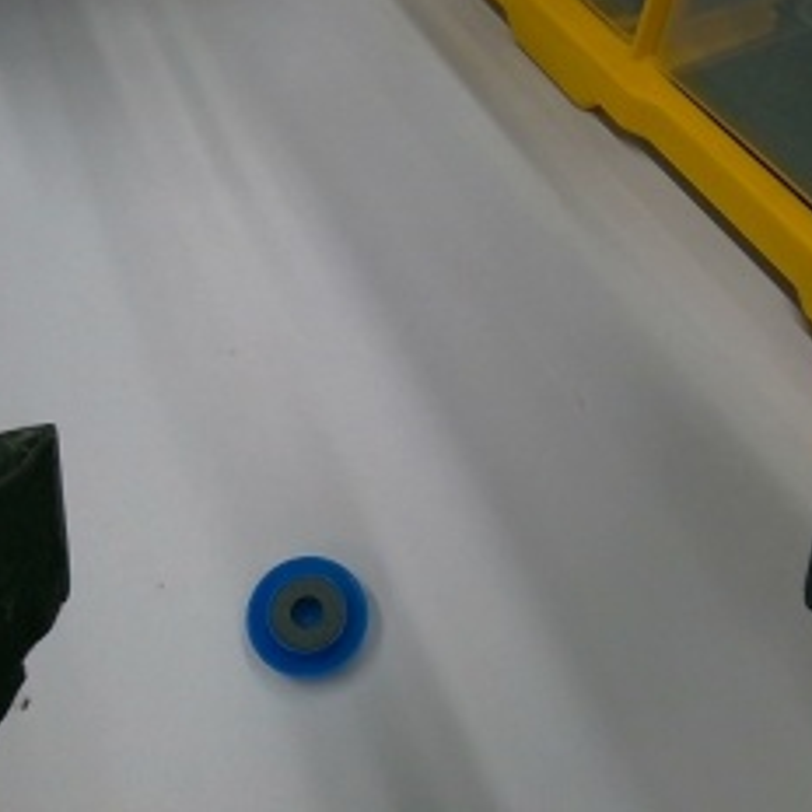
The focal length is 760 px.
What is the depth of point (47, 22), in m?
0.329
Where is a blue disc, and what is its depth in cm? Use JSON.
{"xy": [306, 607], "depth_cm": 18.9}
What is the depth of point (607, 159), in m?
0.274
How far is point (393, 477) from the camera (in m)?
0.209
